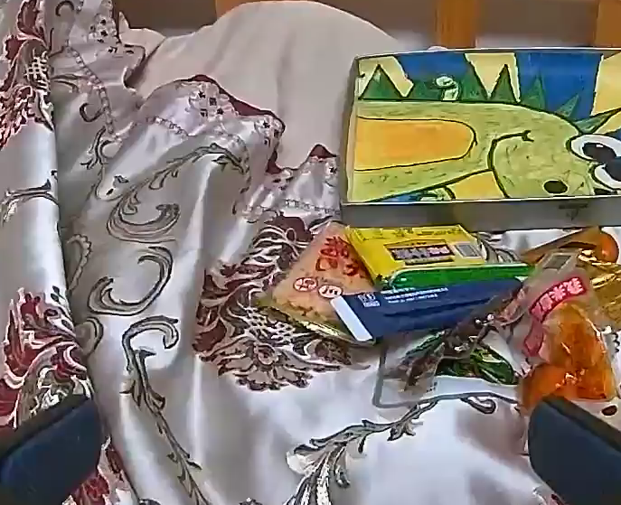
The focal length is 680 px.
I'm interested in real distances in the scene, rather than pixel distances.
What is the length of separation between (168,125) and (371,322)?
286mm

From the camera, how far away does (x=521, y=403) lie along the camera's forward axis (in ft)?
1.160

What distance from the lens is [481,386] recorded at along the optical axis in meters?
0.361

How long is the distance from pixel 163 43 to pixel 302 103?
173 millimetres

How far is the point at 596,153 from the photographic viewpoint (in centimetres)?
58.2

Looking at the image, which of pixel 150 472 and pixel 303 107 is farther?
pixel 303 107

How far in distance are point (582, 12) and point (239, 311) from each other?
55.5 centimetres

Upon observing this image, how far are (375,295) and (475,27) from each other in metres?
0.450

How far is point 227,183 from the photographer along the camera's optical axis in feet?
1.736

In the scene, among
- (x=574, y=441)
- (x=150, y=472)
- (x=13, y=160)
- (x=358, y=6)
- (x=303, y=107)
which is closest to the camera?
(x=574, y=441)

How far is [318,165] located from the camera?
1.964 feet

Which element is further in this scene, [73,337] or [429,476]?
[73,337]

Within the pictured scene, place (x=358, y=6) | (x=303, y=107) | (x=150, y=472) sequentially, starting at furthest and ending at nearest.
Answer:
(x=358, y=6)
(x=303, y=107)
(x=150, y=472)

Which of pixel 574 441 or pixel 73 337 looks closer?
pixel 574 441

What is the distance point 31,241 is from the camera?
1.313 ft

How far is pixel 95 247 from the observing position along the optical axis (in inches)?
17.77

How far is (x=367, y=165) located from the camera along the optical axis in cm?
61.3

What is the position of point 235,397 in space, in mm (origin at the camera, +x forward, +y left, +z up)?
(374, 43, -82)

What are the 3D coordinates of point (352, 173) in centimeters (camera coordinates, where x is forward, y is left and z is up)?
(59.8, -3.7, 7.1)

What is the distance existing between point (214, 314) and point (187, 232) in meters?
0.059

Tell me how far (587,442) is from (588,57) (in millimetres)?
661

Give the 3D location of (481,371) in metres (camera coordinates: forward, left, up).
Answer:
(0.378, -0.099, -0.070)

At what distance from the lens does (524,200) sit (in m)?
0.501
